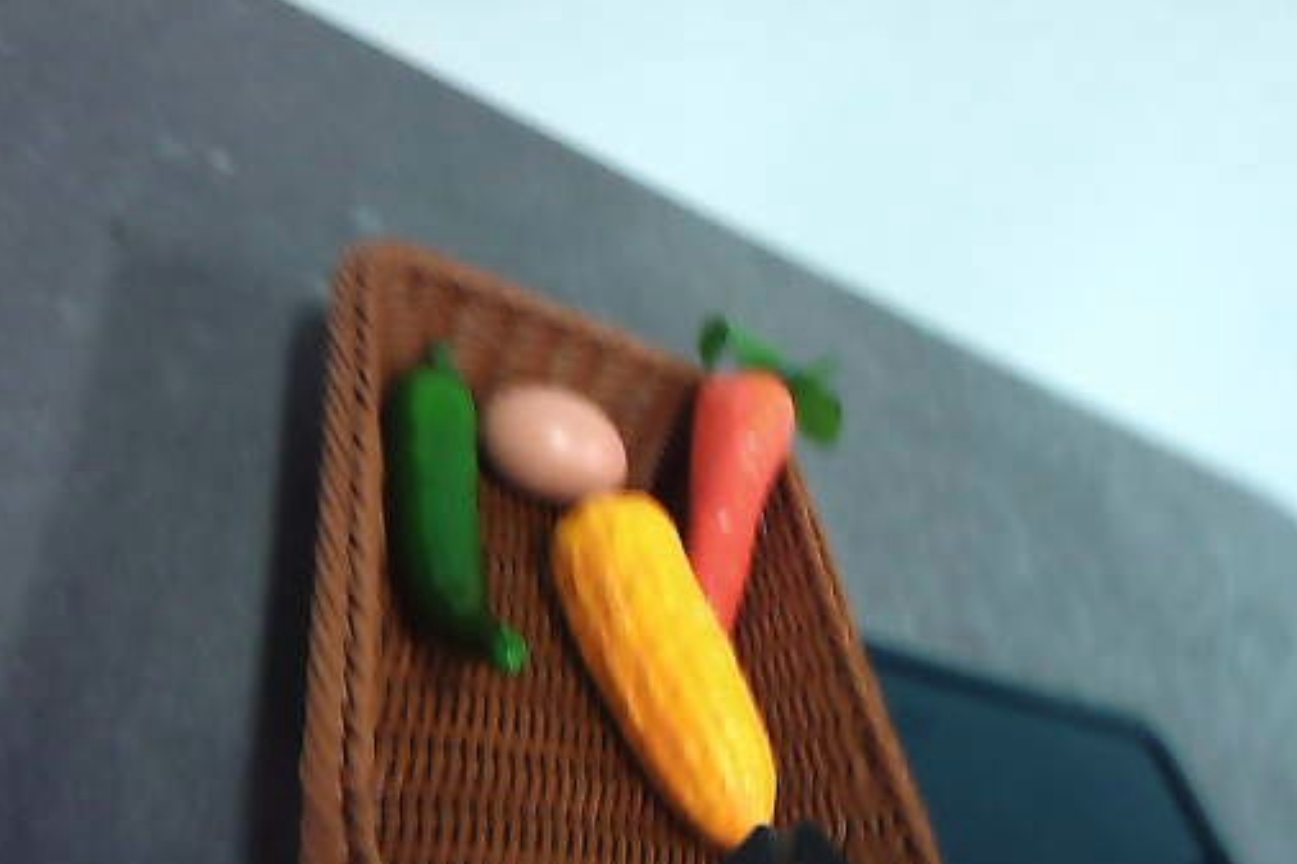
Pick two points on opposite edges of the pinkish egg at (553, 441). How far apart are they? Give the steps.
Real span ≈ 4.4 cm
Opposite edges: (553, 385), (553, 501)
Apparent span = 501 - 385 = 116 px
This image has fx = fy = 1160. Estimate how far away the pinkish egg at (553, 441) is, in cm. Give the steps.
Depth = focal length · real span / apparent span = 1160 · 4.4 / 116 = 44.0 cm
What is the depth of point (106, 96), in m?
0.486
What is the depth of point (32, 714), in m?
0.299
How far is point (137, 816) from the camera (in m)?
0.298
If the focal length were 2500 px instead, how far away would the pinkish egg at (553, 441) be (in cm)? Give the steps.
Depth = focal length · real span / apparent span = 2500 · 4.4 / 116 = 94.8 cm
